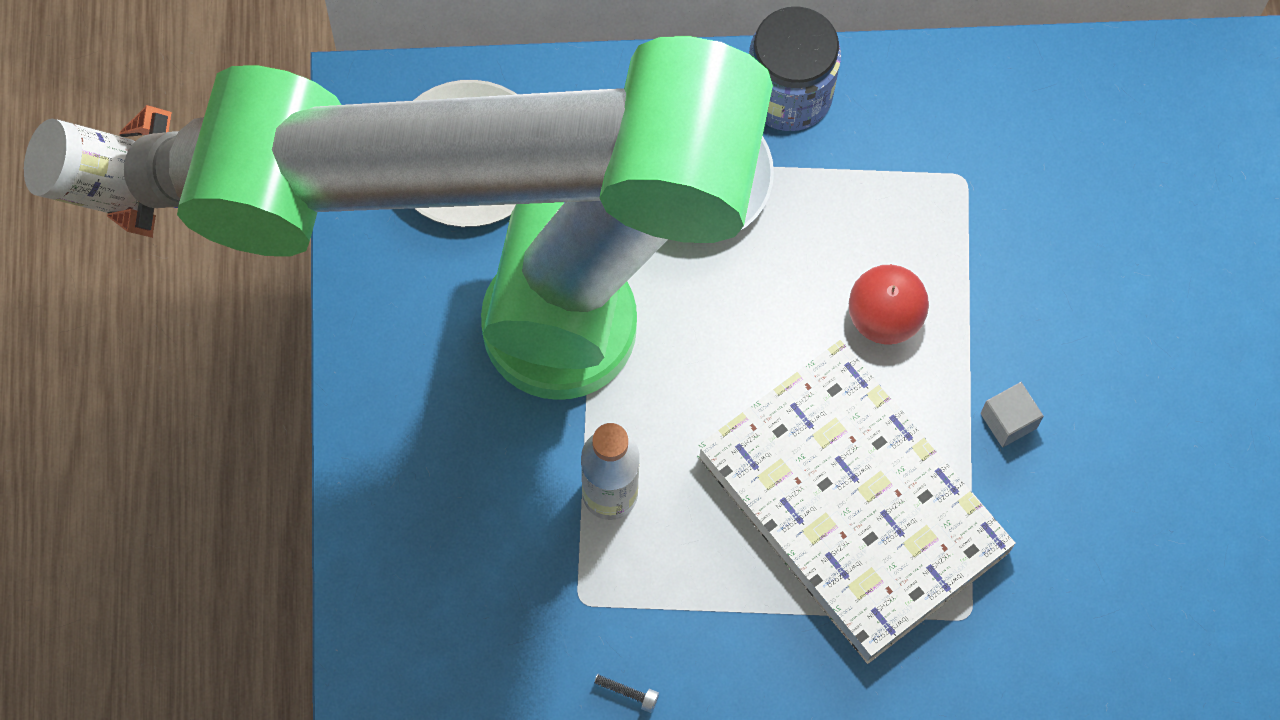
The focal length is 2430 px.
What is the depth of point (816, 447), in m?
2.15
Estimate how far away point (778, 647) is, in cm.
212.8
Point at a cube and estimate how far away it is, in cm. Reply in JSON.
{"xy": [1011, 414], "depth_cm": 216.4}
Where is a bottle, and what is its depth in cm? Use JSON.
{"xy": [78, 166], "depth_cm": 203.1}
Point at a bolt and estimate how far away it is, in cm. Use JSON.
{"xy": [630, 692], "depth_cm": 209.8}
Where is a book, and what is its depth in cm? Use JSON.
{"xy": [854, 500], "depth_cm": 213.9}
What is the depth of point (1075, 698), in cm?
211.6
